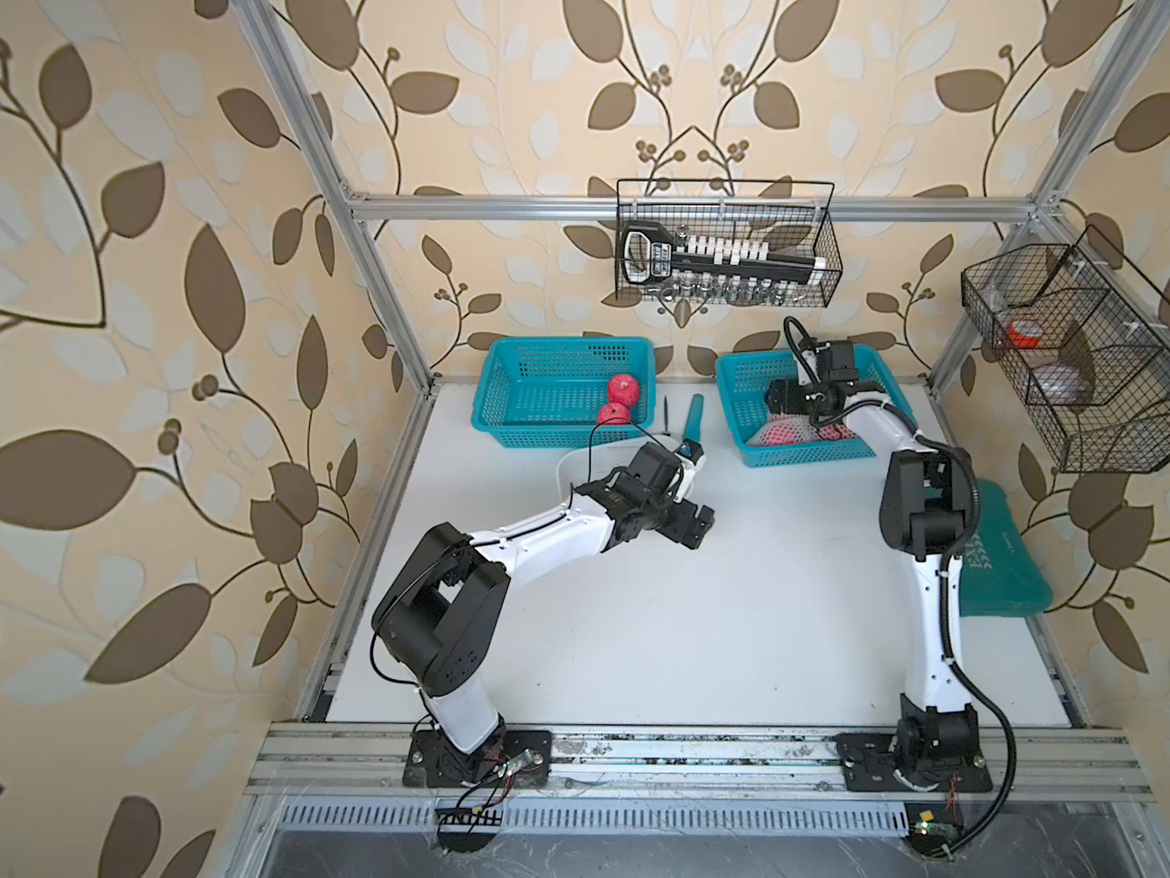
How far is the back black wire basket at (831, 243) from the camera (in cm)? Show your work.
Endpoints: (828, 306), (834, 180)
True span ≈ 20.4 cm
Span in the image = sqrt((834 - 828)^2 + (306 - 180)^2) = 126 px
Focal length ≈ 540 px
Distance from the camera = focal length * true span / span in the image = 540 * 20.4 / 126 = 87.4 cm
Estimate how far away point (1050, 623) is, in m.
0.93
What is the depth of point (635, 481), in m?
0.70
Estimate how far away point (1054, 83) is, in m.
0.80
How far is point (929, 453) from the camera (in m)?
0.68
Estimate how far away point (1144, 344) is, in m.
0.71
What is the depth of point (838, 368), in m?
0.90
